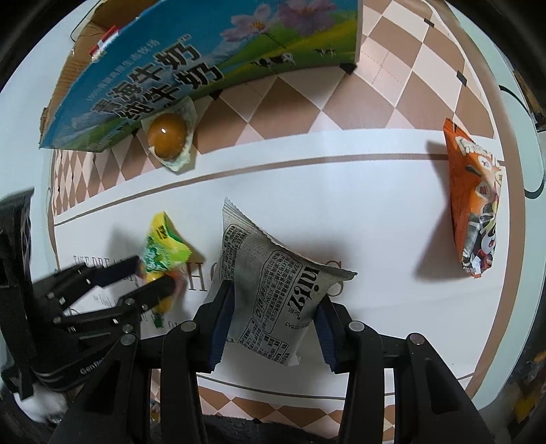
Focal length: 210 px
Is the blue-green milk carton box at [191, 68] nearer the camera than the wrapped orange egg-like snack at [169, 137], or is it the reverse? blue-green milk carton box
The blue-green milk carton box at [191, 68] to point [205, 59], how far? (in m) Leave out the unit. 0.016
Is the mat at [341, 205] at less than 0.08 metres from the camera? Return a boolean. False
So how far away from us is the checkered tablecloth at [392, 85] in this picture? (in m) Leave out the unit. 0.132
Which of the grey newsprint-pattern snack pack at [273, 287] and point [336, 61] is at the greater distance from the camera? point [336, 61]
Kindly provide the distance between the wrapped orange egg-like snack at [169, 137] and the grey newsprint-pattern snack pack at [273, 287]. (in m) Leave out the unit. 0.157
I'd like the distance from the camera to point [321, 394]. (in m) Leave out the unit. 0.170
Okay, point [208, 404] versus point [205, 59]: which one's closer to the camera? point [205, 59]
